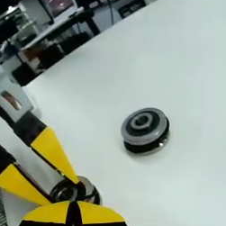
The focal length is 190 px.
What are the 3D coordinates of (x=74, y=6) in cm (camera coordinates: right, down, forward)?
(-12.1, -38.2, 60.0)

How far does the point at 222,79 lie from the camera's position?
7.37 inches

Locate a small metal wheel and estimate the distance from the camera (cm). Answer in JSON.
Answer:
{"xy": [82, 191], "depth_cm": 13.1}

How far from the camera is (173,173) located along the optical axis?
0.134m

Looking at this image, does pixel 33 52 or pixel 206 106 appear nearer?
pixel 206 106

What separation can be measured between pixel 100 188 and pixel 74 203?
0.146 ft

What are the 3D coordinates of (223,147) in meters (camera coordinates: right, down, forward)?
(0.088, 0.026, 0.129)

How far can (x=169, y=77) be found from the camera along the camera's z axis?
23.5 cm

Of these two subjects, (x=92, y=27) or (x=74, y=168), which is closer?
(x=74, y=168)

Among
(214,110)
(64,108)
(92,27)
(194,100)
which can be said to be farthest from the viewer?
(92,27)

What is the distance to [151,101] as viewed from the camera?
214mm

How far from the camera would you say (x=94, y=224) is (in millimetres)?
77

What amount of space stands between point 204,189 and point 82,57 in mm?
451

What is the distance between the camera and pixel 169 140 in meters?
0.160

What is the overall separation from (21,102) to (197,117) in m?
0.156

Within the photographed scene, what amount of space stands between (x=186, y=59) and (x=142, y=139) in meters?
0.165

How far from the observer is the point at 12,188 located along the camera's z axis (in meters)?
0.117

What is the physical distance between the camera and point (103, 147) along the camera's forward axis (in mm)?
188
